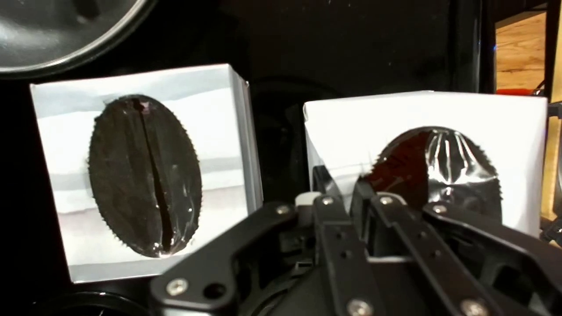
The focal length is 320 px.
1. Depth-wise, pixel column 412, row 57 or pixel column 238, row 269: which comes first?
pixel column 238, row 269
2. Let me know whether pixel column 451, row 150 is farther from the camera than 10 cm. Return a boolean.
True
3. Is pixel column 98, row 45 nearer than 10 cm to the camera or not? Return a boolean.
False
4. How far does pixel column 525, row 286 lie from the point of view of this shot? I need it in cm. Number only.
9.6
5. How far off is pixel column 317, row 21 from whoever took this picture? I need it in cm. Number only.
30.1
